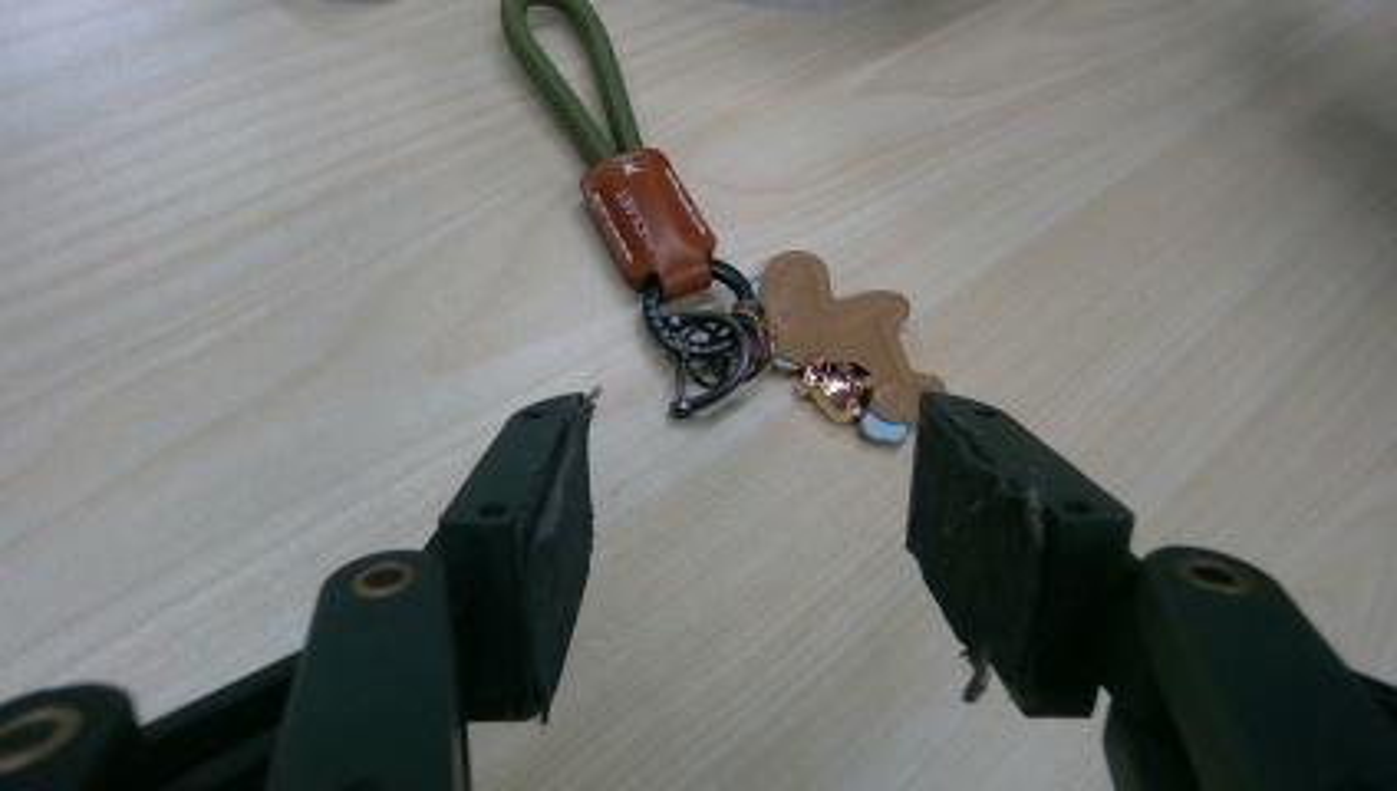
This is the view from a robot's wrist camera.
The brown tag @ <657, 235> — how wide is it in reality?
1.0 inches wide.
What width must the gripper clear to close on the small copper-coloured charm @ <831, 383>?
0.7 inches or so.
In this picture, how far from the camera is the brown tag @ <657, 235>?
Depth: 6.9 inches.
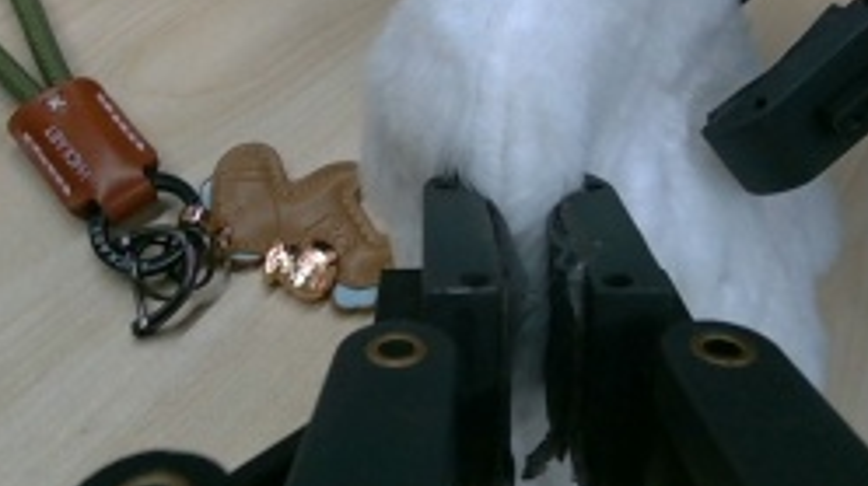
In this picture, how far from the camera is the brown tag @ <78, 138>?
Depth: 7.5 inches.
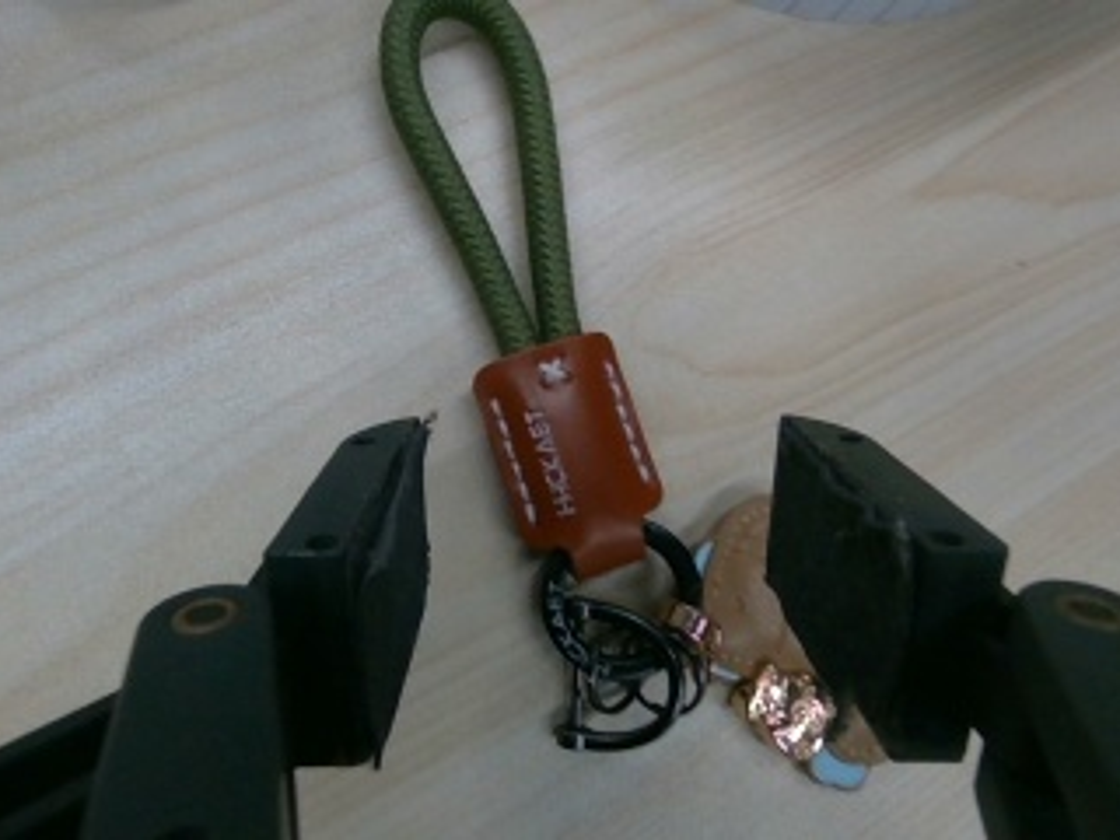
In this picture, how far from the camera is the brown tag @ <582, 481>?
Depth: 5.0 inches.
